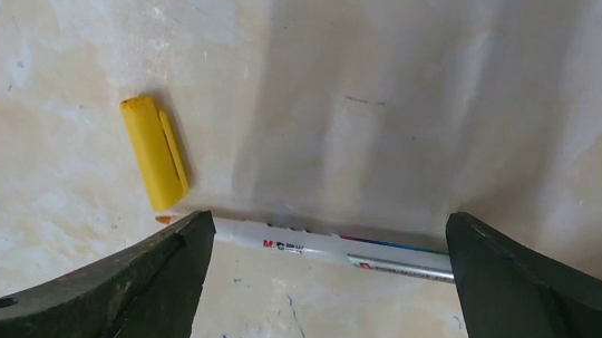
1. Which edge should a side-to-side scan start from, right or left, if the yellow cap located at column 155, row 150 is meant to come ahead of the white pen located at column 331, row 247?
left
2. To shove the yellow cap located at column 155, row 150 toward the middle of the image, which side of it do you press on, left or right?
left
